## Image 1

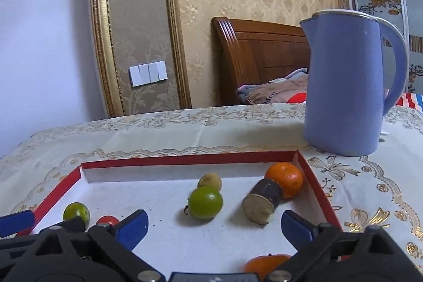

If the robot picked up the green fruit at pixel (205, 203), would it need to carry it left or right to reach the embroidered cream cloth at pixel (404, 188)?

right

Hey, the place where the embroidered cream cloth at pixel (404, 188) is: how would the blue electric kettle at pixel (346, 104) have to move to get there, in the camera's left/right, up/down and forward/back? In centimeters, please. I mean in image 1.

5.9 to the right, 12.5 down and 7.2 back

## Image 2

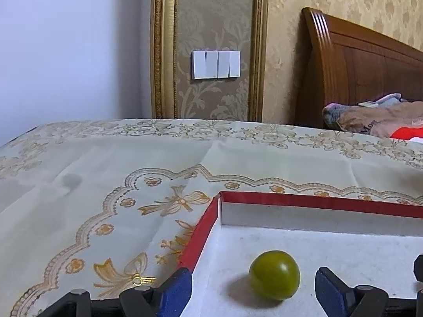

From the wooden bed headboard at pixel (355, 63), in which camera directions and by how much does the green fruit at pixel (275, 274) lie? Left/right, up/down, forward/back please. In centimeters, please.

46.4 to the left, 70.0 down and 102.4 back

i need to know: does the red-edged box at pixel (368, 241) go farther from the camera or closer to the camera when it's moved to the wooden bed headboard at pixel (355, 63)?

farther

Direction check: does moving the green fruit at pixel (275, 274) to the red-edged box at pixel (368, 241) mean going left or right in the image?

right

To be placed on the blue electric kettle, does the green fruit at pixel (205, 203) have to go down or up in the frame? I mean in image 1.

up

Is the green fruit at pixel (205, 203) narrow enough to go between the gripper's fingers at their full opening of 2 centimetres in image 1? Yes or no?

No

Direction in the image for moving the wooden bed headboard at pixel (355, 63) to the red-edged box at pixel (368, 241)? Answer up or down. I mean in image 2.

down

